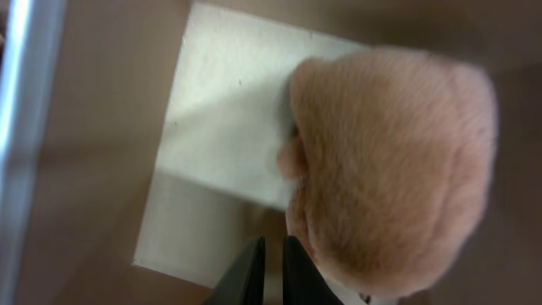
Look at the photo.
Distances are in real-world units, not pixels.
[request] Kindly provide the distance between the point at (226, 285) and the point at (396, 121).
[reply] 7 centimeters
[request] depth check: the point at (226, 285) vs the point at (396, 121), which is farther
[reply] the point at (396, 121)
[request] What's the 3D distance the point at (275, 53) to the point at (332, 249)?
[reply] 12 centimeters
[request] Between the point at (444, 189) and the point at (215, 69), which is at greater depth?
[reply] the point at (215, 69)
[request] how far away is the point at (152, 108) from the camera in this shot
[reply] 16 centimeters
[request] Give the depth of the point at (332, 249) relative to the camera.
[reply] 11 centimeters
